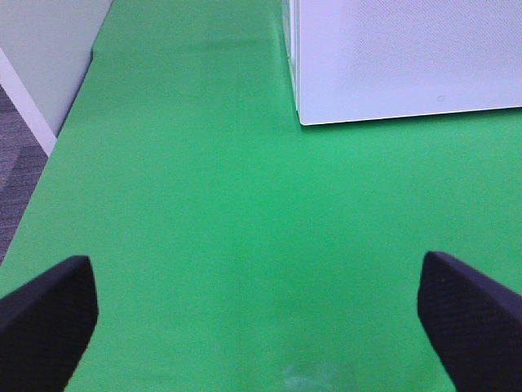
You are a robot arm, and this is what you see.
lateral delta fingertips to the white microwave at (x=400, y=57)
[centimeters] Answer in JSON. Positive means right.
Answer: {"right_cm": 17.2}
how far till the fingertips are even with the white microwave at (x=400, y=57)
[centimeters] Answer in JSON.
Answer: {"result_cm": 39.3}
Find how much the white microwave at (x=400, y=57) is above or below the end effector axis, per the wrist camera. [centimeters] Answer in JSON. Count down as positive.
Answer: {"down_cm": -3.6}
